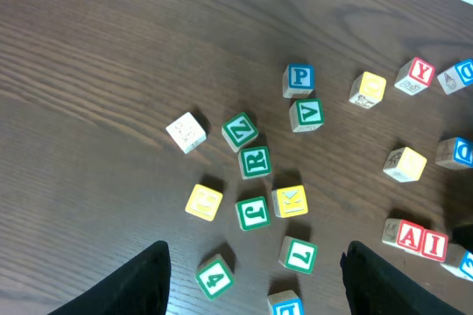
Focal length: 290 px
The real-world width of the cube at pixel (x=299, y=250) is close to 3.6 cm.
